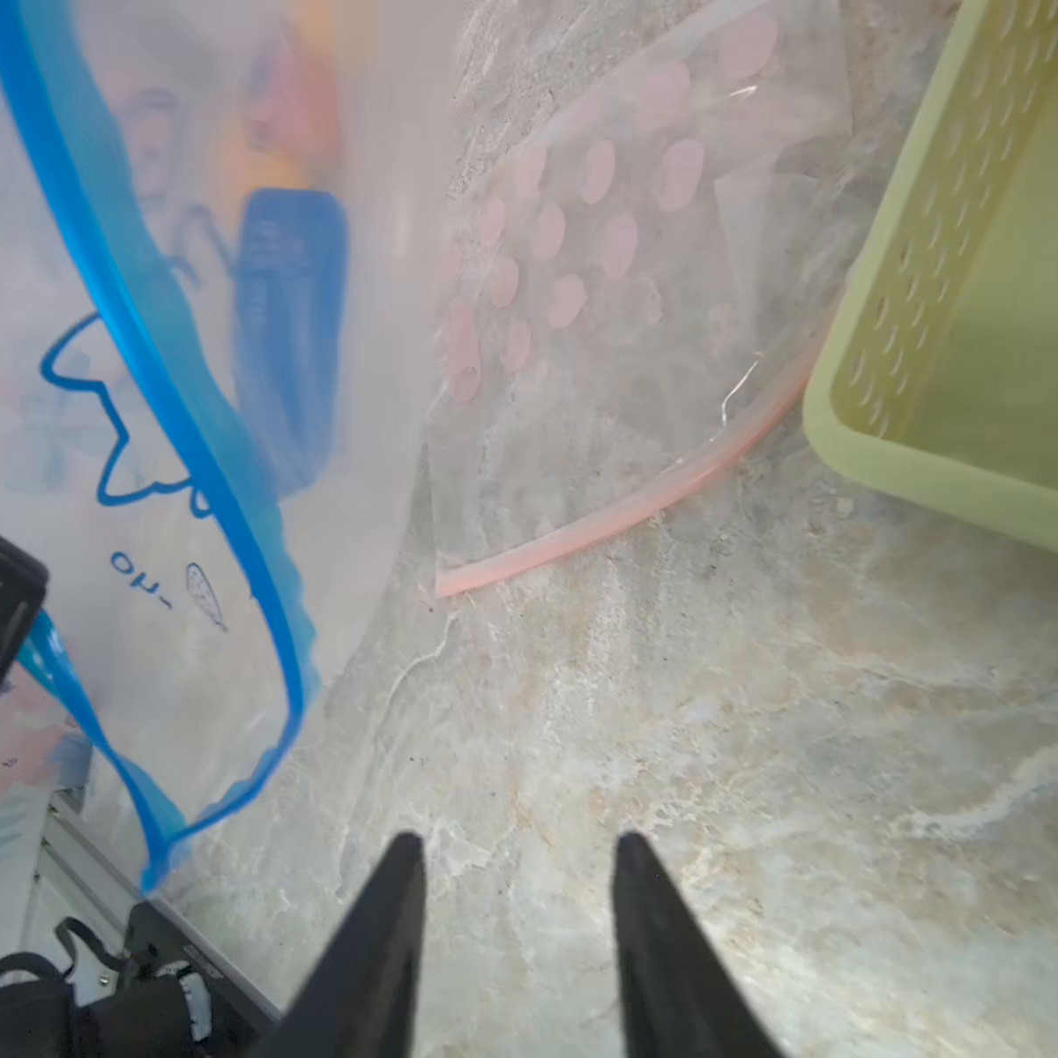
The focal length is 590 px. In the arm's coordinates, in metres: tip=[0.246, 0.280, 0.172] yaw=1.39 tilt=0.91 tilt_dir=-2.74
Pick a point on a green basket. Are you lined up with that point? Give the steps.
Green basket: pixel (934, 319)
Where the gripper would land, going straight down: (776, 771)
Error right in the image ≈ 0.070 m
Error up in the image ≈ 0.138 m
Image right, in the arm's axes = (cos(yaw), sin(yaw)) = (cos(1.39), sin(1.39)) = (0.180, 0.984)
Image up, in the arm's axes = (-sin(yaw), cos(yaw)) = (-0.984, 0.180)
Move = error right × image right + error up × image up = 0.070 × (0.180, 0.984) + 0.138 × (-0.984, 0.180) = (-0.123, 0.094) m
Target = tip + move = (0.246, 0.280) + (-0.123, 0.094) = (0.123, 0.374) m
Distance to move = √((-0.123)² + 0.094²) = 0.155 m
Lined up (within 0.02 m)? 0.155 ≥ 0.02, so no
